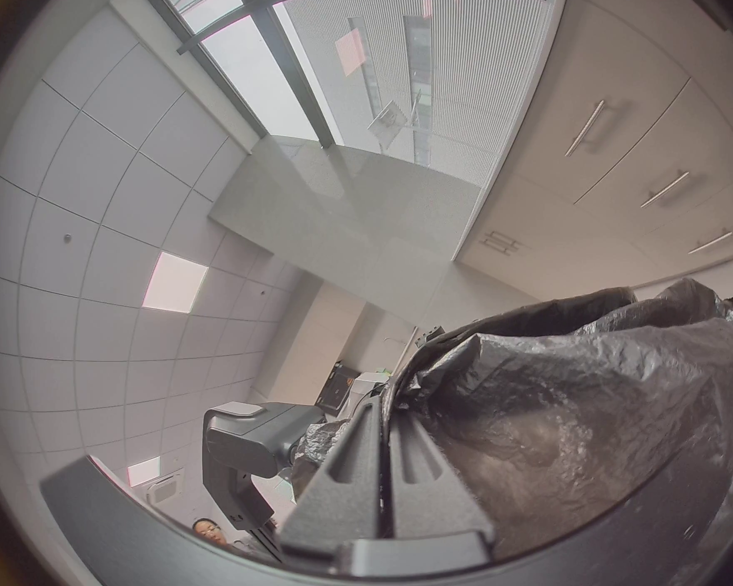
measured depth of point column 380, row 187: 1331 millimetres
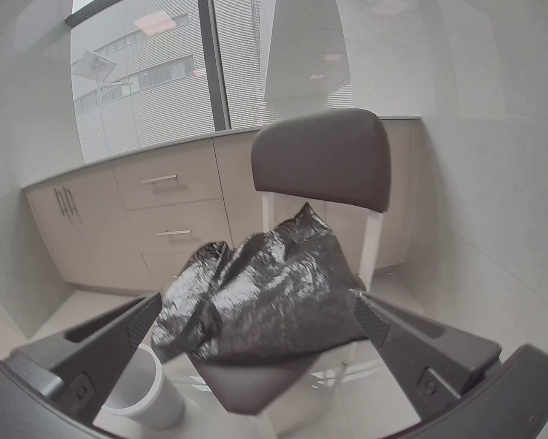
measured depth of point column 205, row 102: 975 millimetres
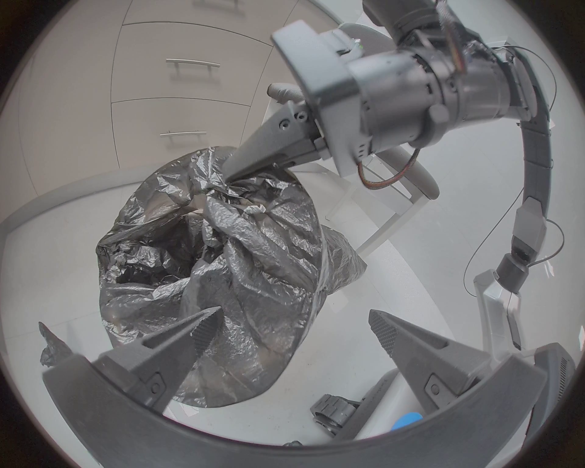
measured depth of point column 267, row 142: 83 millimetres
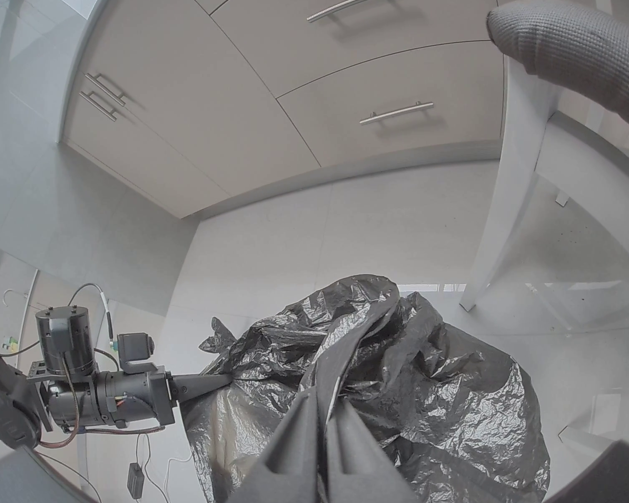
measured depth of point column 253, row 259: 721 millimetres
